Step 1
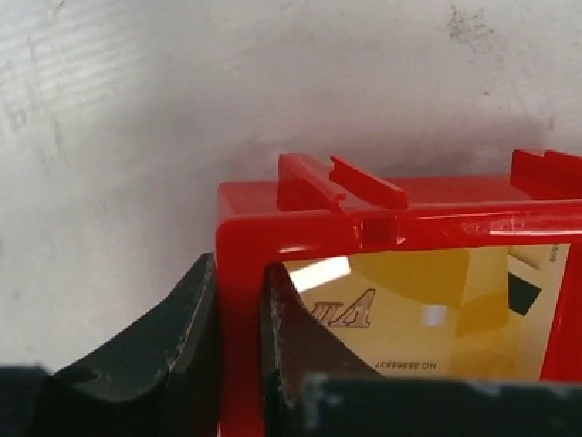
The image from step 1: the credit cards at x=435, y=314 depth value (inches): 8
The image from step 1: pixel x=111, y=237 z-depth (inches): 8
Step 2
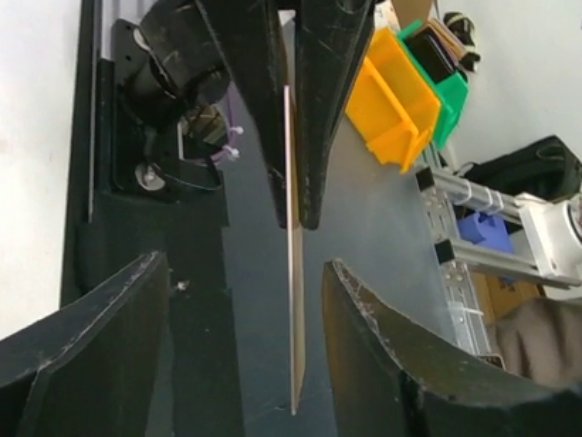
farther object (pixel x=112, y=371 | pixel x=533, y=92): pixel x=533, y=92
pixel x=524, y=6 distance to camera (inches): 94
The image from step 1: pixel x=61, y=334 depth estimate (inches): 8
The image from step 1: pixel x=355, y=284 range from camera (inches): 8
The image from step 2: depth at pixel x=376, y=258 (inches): 28
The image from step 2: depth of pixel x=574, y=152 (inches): 87
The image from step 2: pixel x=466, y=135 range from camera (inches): 100
